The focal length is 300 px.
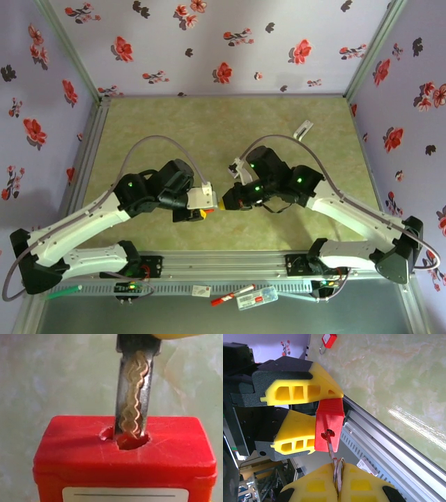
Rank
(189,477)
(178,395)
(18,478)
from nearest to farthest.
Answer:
1. (189,477)
2. (178,395)
3. (18,478)

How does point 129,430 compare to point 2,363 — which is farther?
point 2,363

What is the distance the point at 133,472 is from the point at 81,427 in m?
0.019

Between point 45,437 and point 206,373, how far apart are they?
0.247 metres

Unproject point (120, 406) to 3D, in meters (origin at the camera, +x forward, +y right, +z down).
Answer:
(0.065, 0.002, -0.003)

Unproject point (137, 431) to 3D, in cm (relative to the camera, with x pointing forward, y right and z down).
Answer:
(6.6, 0.6, 0.3)

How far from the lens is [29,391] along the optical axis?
31.7 centimetres

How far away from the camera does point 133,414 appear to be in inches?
2.56

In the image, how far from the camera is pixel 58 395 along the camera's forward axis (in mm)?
310

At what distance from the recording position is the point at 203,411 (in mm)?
283

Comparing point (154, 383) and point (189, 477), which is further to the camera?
point (154, 383)

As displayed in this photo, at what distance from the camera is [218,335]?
28.8cm

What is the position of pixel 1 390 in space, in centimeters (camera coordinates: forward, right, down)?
(32.2, -11.8, -3.0)

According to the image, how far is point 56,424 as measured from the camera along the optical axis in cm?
7.4

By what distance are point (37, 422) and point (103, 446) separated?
257 mm

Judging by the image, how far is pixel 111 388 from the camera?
0.988 ft

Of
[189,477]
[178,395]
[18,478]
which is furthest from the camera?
[18,478]

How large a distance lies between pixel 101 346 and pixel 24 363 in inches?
3.39

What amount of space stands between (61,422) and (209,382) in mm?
238

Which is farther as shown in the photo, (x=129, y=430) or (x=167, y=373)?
(x=167, y=373)

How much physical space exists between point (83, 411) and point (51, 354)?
73mm

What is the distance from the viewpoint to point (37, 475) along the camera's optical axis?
2.49 inches

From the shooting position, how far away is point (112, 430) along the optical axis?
0.072m
